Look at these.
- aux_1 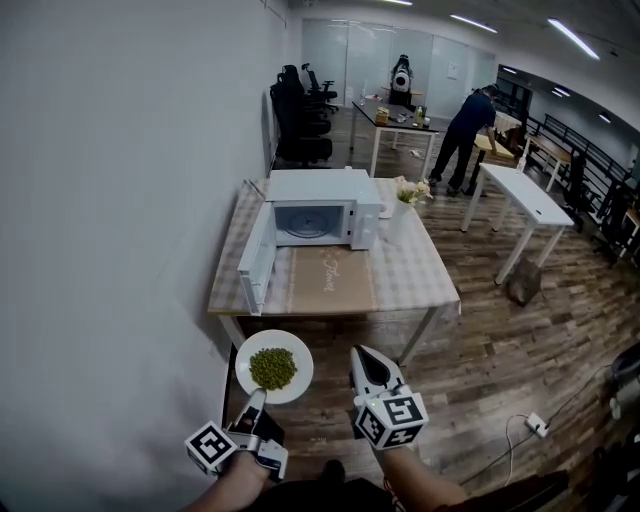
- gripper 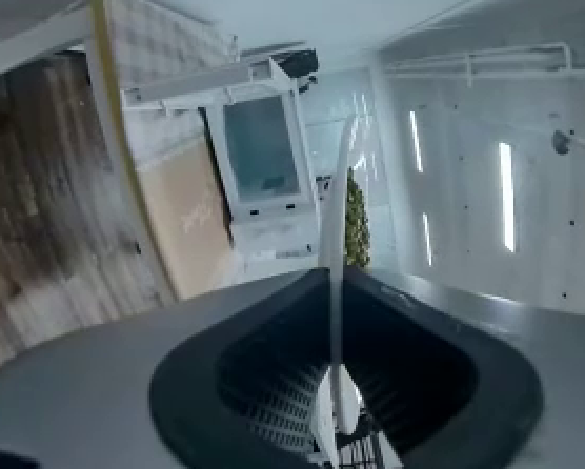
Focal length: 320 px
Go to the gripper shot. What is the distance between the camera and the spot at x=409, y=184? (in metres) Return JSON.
{"estimate_m": 6.43}
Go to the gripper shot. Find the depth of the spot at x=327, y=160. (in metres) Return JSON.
{"estimate_m": 6.46}
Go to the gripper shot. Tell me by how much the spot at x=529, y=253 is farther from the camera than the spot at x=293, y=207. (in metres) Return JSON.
{"estimate_m": 2.98}
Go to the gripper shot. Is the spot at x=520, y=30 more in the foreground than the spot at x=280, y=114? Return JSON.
{"estimate": false}
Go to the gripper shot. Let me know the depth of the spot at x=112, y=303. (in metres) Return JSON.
{"estimate_m": 1.45}
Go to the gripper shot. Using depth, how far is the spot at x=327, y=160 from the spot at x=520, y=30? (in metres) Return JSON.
{"estimate_m": 4.54}
